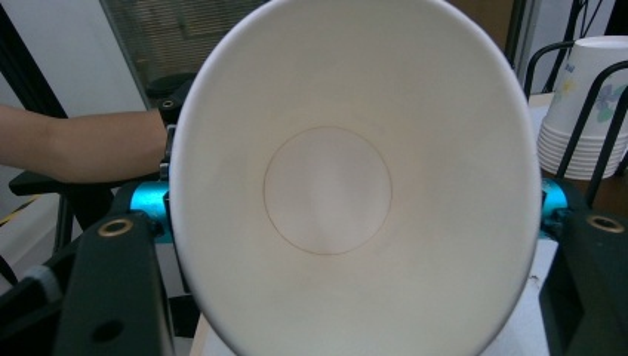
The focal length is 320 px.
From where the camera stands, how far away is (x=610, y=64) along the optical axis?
0.27 meters

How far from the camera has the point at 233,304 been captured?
0.07 metres

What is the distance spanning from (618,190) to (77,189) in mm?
638

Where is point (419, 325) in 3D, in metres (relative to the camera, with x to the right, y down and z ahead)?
(0.025, 0.035, 0.075)

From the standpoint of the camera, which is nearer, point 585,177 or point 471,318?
point 471,318

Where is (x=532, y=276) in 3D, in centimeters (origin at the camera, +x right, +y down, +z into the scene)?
(17.1, 7.7, 25.0)

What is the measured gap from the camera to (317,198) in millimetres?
104

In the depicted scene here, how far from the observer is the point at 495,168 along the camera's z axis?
76 mm

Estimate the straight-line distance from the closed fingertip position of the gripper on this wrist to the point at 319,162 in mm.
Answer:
18

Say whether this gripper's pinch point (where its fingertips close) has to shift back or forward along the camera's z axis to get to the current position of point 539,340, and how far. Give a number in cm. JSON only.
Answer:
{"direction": "forward", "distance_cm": 9.7}

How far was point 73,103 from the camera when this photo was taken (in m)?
2.22

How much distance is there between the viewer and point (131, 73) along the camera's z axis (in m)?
2.22

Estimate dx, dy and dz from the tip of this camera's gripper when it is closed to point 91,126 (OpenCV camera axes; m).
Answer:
(-0.274, -0.067, 0.268)

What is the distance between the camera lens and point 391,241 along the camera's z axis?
0.10m

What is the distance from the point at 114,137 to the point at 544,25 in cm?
242.7

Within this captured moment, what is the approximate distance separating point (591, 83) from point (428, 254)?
0.31 m

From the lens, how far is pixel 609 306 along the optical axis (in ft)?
0.15

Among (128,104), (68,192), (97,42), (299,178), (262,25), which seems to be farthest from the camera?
(128,104)

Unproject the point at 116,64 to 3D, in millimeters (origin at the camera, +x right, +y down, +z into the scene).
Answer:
(-1343, -769, 2175)

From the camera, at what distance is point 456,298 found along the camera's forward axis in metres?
0.07

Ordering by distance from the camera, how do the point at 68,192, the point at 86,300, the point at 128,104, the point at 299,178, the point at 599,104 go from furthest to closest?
the point at 128,104 → the point at 68,192 → the point at 599,104 → the point at 299,178 → the point at 86,300

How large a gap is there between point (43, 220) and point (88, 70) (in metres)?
1.10

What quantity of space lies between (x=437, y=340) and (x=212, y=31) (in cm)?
247.6

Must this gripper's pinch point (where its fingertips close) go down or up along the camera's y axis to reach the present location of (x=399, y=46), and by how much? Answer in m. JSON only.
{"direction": "up", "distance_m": 0.038}

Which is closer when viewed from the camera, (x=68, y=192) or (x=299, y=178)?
(x=299, y=178)

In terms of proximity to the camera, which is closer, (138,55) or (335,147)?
(335,147)

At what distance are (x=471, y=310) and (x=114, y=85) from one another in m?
2.68
